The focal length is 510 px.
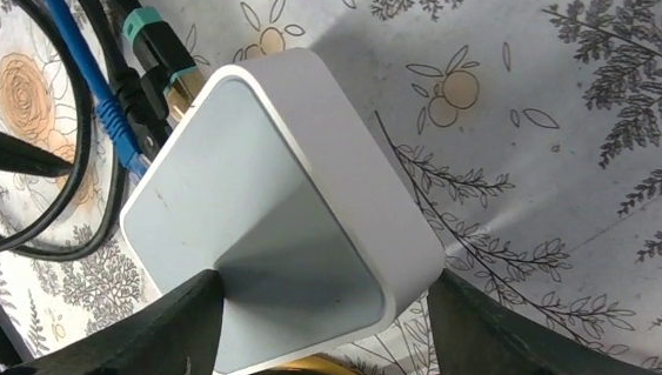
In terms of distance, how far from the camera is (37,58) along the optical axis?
0.215 m

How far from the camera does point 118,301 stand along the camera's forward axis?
22.8 centimetres

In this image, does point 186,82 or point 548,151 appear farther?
point 186,82

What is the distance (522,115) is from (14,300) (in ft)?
0.894

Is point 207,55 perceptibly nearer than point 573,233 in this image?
No

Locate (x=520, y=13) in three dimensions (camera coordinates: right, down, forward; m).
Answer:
(0.047, -0.043, 0.127)

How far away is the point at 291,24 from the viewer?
15.7 centimetres

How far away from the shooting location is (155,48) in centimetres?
15.3

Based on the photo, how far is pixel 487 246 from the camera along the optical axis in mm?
143

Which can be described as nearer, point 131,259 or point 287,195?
point 287,195

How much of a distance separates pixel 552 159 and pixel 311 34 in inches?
3.04

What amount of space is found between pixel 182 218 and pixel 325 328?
54mm

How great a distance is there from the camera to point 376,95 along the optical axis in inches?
5.88

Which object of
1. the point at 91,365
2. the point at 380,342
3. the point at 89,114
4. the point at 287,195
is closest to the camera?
the point at 91,365

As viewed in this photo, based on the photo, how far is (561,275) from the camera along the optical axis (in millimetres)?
136

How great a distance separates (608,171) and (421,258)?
0.053m

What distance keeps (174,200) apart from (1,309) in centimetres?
20.8

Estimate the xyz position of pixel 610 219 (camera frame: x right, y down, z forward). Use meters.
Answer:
(0.070, 0.008, 0.127)

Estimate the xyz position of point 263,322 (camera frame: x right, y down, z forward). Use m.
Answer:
(-0.019, 0.038, 0.141)

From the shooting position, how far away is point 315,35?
15.4 cm

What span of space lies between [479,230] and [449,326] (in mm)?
33

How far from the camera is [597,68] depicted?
122mm

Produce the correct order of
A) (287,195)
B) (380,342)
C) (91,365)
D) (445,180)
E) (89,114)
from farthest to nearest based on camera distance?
1. (89,114)
2. (380,342)
3. (445,180)
4. (287,195)
5. (91,365)
